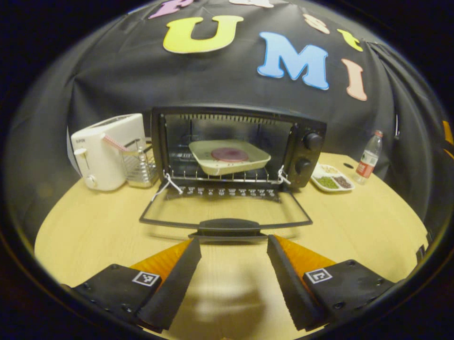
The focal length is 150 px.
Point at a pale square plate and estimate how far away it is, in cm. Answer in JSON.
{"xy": [215, 169], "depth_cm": 27.0}
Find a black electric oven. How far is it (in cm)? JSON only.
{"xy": [305, 141], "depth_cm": 27.5}
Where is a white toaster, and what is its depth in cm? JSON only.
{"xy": [104, 151], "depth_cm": 24.2}
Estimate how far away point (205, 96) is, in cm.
50.1
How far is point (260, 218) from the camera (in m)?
0.276
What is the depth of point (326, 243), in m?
0.209
